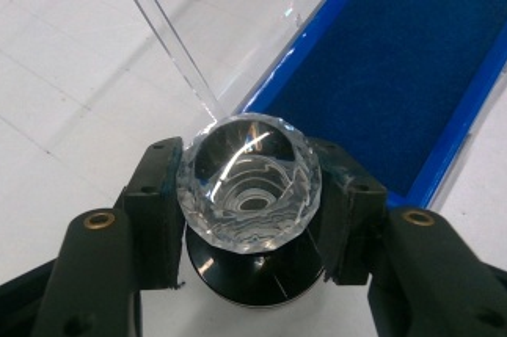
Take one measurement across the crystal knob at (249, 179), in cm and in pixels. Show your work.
Actual size ~ 4.2 cm
Opposite edges: (249, 113), (249, 253)
Size in pixels = 253 - 113 = 140 px
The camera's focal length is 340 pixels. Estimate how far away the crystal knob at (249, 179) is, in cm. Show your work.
Depth = focal length * actual size / size in pixels = 340 * 4.2 / 140 = 10.2 cm
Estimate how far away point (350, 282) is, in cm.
9.0
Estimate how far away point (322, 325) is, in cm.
12.7
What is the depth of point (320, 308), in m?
0.130
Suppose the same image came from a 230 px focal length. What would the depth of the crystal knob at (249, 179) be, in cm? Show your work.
Depth = focal length * actual size / size in pixels = 230 * 4.2 / 140 = 6.9 cm
